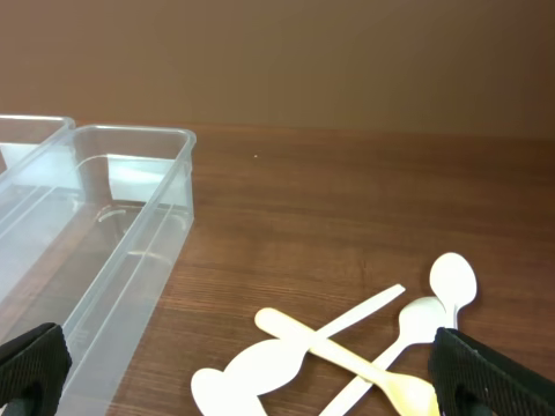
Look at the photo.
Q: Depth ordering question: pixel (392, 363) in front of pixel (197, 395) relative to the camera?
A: No.
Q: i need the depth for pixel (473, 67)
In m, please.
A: 0.547
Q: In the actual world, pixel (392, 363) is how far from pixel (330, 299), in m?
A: 0.070
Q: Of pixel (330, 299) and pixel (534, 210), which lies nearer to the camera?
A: pixel (330, 299)
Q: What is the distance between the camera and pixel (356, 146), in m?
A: 0.569
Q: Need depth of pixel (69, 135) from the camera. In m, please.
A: 0.375
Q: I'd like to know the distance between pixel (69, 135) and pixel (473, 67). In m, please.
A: 0.535
